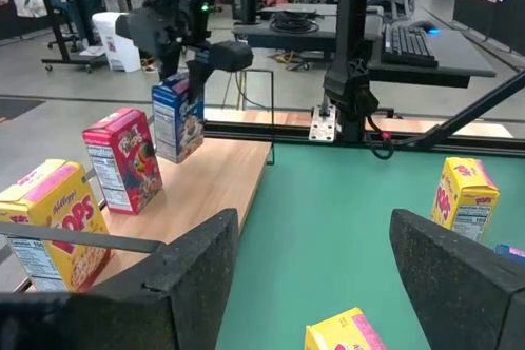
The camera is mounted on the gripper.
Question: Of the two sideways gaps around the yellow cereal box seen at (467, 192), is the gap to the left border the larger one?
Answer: Yes.

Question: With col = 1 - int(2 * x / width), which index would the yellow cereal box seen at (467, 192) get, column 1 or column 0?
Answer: Column 0.

